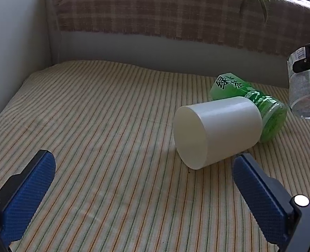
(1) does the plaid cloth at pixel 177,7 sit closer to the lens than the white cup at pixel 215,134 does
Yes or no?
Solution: no
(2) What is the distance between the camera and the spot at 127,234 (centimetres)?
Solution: Somewhere near 18.2 centimetres.
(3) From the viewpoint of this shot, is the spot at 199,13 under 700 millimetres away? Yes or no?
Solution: yes
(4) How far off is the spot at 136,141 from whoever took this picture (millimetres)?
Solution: I'd estimate 276 millimetres.
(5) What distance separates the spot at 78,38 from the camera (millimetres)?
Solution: Estimated at 453 millimetres.
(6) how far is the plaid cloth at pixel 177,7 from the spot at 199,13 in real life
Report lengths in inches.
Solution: Around 1.9 inches, point to point.
